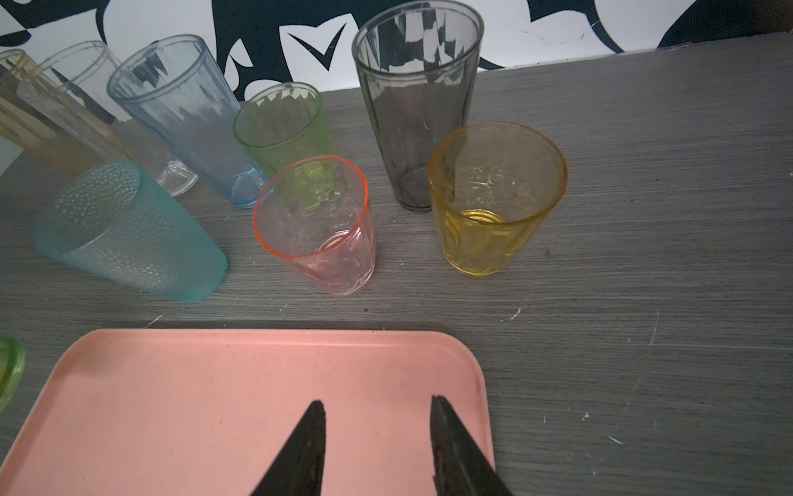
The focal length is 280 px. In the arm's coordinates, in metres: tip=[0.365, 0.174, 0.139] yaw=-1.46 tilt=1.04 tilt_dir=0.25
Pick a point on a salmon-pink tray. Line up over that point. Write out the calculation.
Salmon-pink tray: at (163, 412)
Going straight down, the gripper lands at: (415, 421)
Offset right in the image ~ -0.207 m
Offset up in the image ~ 0.008 m
Image right, in the arm's axes = (cos(yaw), sin(yaw)) = (cos(-1.46), sin(-1.46)) = (0.111, -0.994)
Image up, in the arm's axes = (-sin(yaw), cos(yaw)) = (0.994, 0.111)
Move = offset right * image right + offset up * image up = -0.207 * (0.111, -0.994) + 0.008 * (0.994, 0.111) = (-0.015, 0.207) m
Goal = tip + move = (0.365, 0.174) + (-0.015, 0.207) = (0.350, 0.381) m
Distance to move = sqrt((-0.015)**2 + 0.207**2) = 0.208 m
Lined up to begin with (within 0.02 m)? 0.208 >= 0.02, so no
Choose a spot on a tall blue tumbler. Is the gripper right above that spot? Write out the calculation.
Tall blue tumbler: at (169, 87)
Going straight down, the gripper lands at: (415, 421)
Offset right in the image ~ -0.154 m
Offset up in the image ~ 0.200 m
Image right, in the arm's axes = (cos(yaw), sin(yaw)) = (cos(-1.46), sin(-1.46)) = (0.111, -0.994)
Image up, in the arm's axes = (-sin(yaw), cos(yaw)) = (0.994, 0.111)
Move = offset right * image right + offset up * image up = -0.154 * (0.111, -0.994) + 0.200 * (0.994, 0.111) = (0.182, 0.175) m
Goal = tip + move = (0.365, 0.174) + (0.182, 0.175) = (0.547, 0.349) m
Distance to move = sqrt(0.182**2 + 0.175**2) = 0.252 m
Lined up (within 0.02 m)? 0.252 >= 0.02, so no
